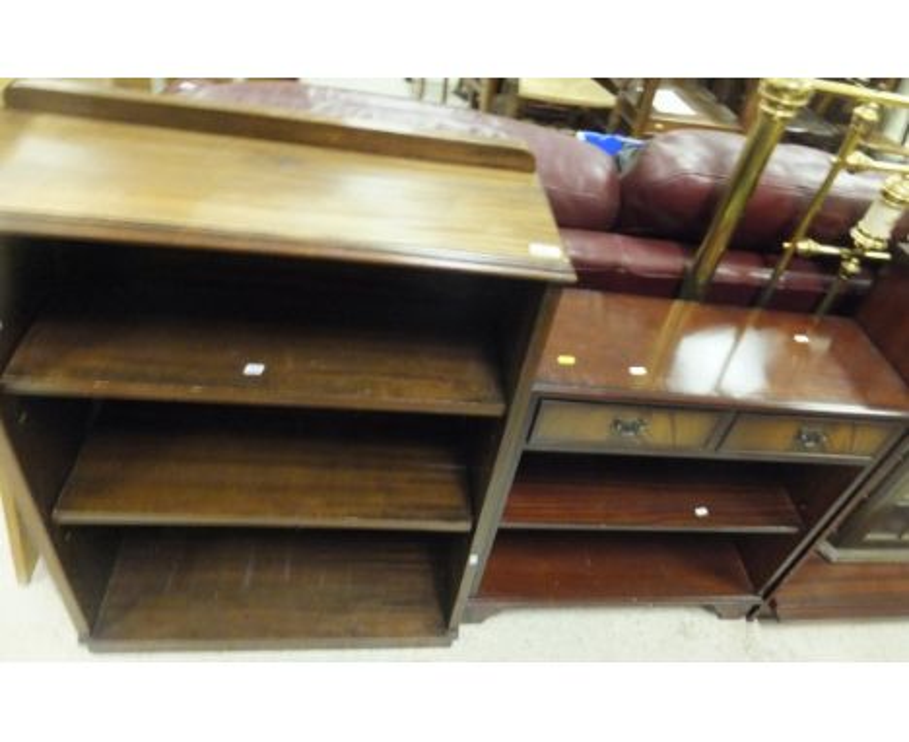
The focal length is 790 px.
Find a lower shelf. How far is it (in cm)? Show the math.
Position in the image: (272, 591)
Edges: (105, 595), (443, 587)
Size in the image = √((443 - 105)² + (595 - 587)²) = 338 px
Actual size ≈ 82.1 cm
Depth = focal length × actual size / size in the image = 790 × 82.1 / 338 = 191.9 cm
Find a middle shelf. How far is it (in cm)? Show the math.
Position in the image: (269, 469)
Edges: (74, 465), (467, 472)
Size in the image = √((467 - 74)² + (472 - 465)²) = 393 px
Actual size ≈ 82.8 cm
Depth = focal length × actual size / size in the image = 790 × 82.8 / 393 = 166.4 cm
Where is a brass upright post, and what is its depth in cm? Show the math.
Position in the image: (746, 175)
Edges: (688, 298), (791, 80)
Size in the image = √((791 - 688)² + (298 - 80)²) = 241 px
Actual size ≈ 49.3 cm
Depth = focal length × actual size / size in the image = 790 × 49.3 / 241 = 161.6 cm
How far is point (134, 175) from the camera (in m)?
1.29
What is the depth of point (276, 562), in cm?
195.6
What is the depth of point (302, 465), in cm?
168.4
